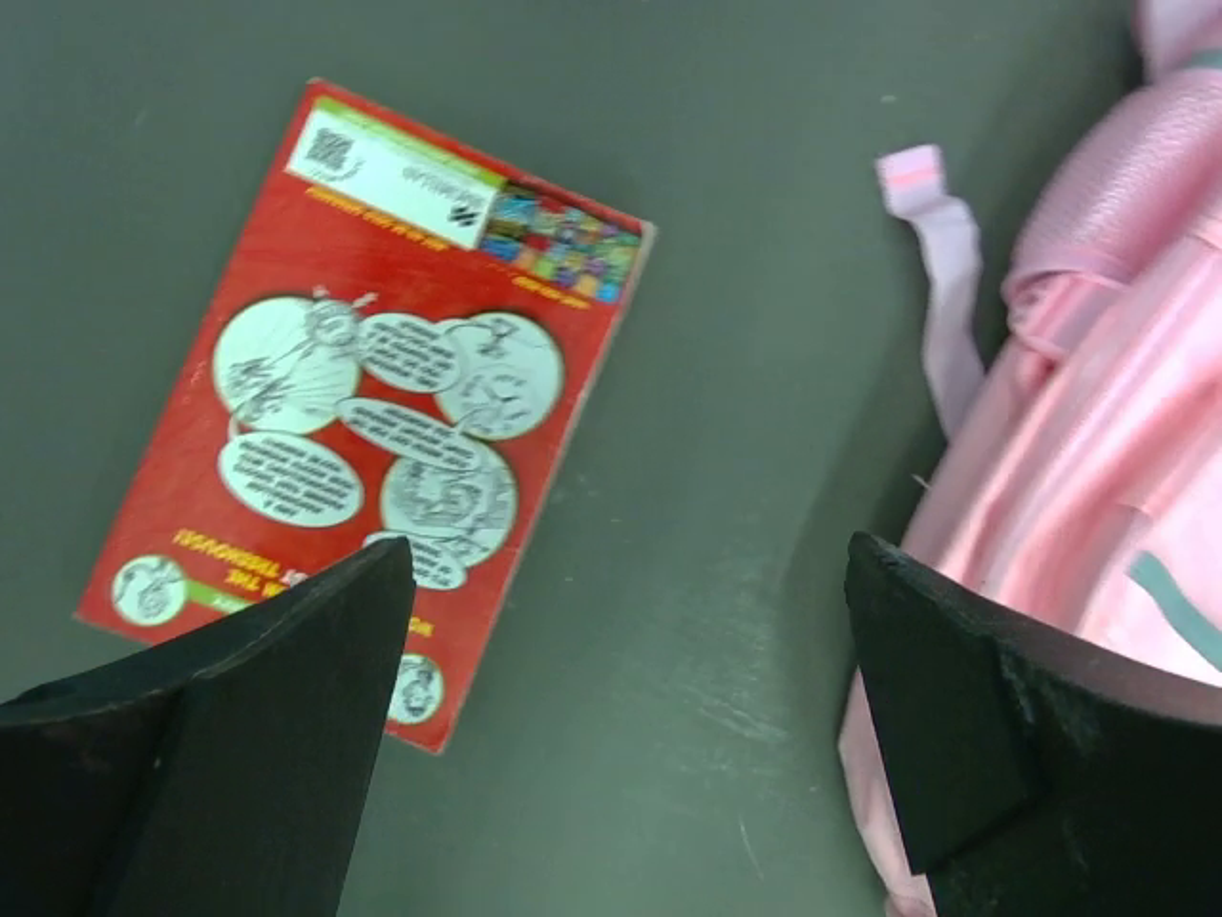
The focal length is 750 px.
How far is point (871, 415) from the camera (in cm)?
30.0
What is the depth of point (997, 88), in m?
0.31
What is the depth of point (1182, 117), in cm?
25.0
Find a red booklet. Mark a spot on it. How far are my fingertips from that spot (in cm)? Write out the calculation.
Where the fingertips would meet: pixel (625, 556), depth: about 14.9 cm
Red booklet: pixel (373, 392), depth: about 25.4 cm
Ahead = object depth - fingertip depth = 25.4 - 14.9 = 10.5 cm
Right of the fingertips: about -8.5 cm
Down from the fingertips: about -4.2 cm
Distance = sqrt(ahead^2 + right^2 + down^2) = sqrt(10.5^2 + (-8.5)^2 + (-4.2)^2) = 14.1 cm
